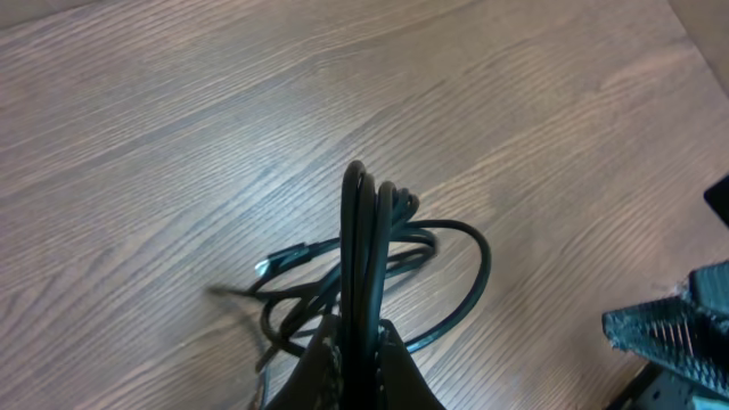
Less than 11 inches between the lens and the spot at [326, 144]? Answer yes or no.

No

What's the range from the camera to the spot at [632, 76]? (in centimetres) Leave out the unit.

60.9

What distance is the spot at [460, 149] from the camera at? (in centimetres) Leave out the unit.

49.8

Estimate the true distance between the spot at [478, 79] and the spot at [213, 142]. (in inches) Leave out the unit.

14.5

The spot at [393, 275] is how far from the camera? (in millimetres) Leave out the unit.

443

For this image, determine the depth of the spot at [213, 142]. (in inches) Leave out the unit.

16.4

